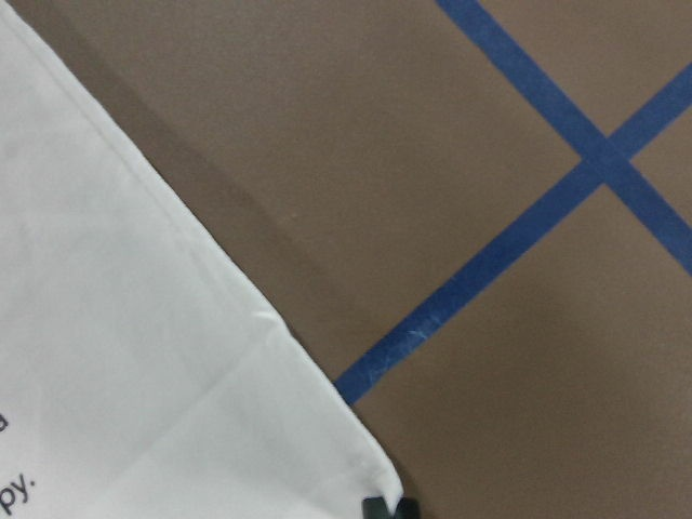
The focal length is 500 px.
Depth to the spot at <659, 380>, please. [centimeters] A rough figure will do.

Maybe 16 cm.

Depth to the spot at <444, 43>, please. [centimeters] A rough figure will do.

Maybe 17 cm.

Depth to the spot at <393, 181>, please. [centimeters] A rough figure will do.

Maybe 17 cm.

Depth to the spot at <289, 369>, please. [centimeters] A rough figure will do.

Maybe 17 cm.

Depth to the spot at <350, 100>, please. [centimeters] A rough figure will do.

Maybe 17 cm.

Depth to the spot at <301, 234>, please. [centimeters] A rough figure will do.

Maybe 17 cm.

